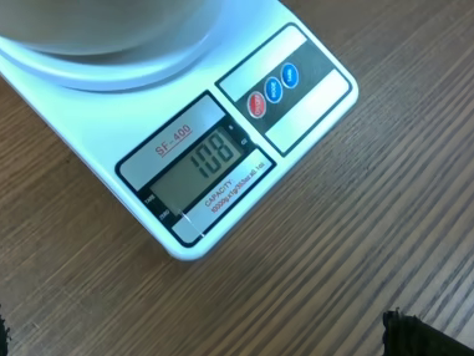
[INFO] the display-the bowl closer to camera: bowl
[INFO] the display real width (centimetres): 2.0
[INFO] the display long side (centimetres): 5.0
